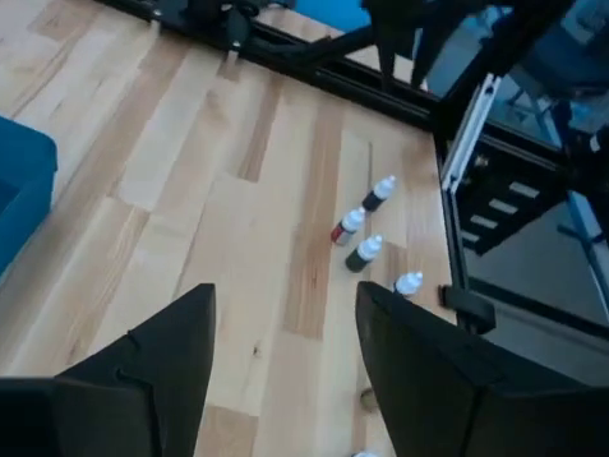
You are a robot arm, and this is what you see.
The side offset from the fingertips to the tiny white-capped bottle at pixel <409, 282> works out to 13.2 centimetres right.
Ignoring sideways offset, the tiny white-capped bottle at pixel <409, 282> is ahead of the fingertips along the gripper's pointing direction by 24.0 centimetres.
